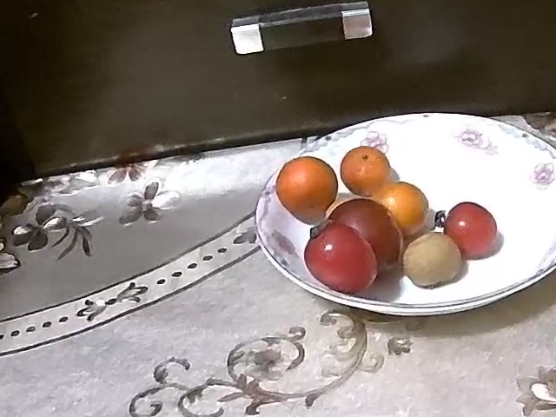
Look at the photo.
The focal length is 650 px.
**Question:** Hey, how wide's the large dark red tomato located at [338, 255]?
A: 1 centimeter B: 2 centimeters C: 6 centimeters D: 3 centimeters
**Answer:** D

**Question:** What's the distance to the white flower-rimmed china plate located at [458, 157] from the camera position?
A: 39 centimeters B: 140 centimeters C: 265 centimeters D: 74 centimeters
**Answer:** A

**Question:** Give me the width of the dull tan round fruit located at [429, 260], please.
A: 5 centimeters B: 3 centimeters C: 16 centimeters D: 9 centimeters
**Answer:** B

